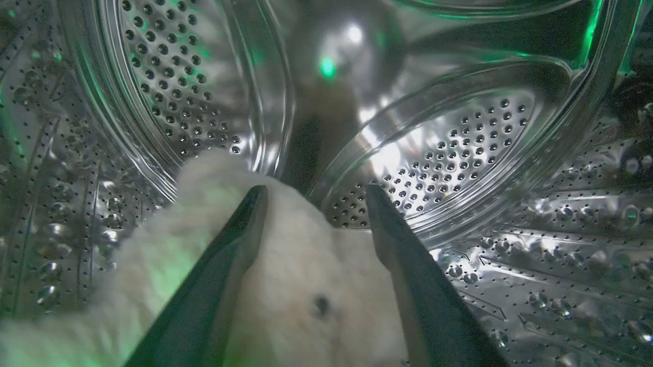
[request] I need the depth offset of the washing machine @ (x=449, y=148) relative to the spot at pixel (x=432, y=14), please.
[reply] The washing machine @ (x=449, y=148) is 6.5 cm farther back.
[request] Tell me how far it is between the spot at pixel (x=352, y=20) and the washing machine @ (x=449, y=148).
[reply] Estimated: 18.4 cm.
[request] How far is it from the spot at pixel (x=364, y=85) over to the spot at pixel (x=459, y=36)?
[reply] Straight line: 10.6 cm.
